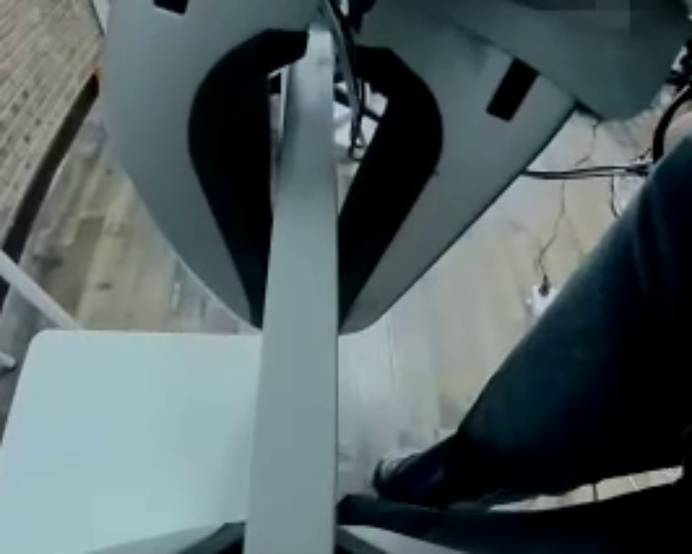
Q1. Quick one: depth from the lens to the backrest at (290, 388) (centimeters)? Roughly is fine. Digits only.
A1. 8

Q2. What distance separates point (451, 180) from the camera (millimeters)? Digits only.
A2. 91

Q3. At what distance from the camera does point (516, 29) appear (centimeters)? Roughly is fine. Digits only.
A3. 6

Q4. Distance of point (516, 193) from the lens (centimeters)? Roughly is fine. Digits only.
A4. 137

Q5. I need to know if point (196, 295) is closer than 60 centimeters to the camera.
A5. No

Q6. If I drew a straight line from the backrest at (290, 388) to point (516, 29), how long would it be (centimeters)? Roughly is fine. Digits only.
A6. 8

